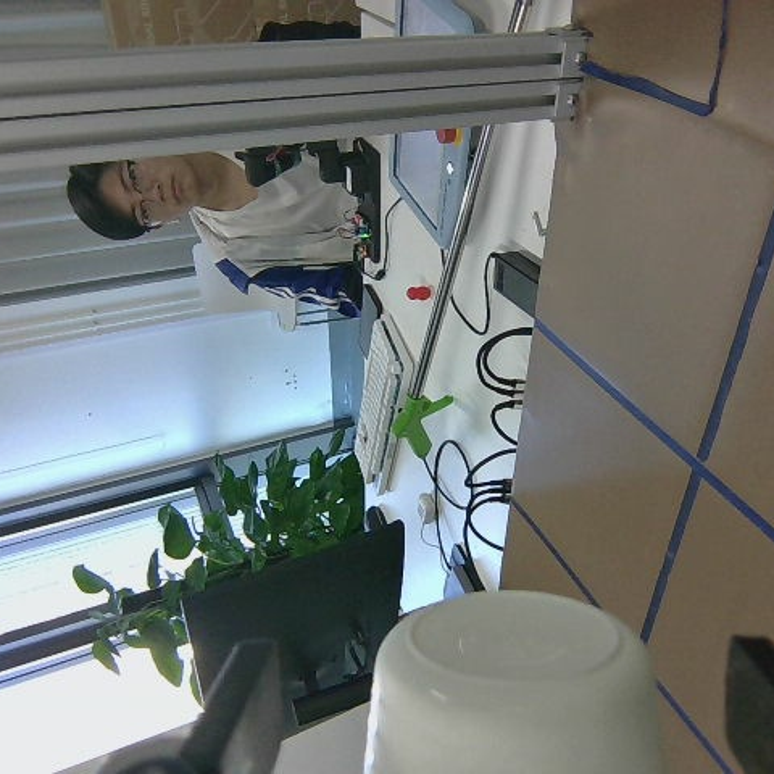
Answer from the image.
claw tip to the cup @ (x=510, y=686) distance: 1.1 inches.
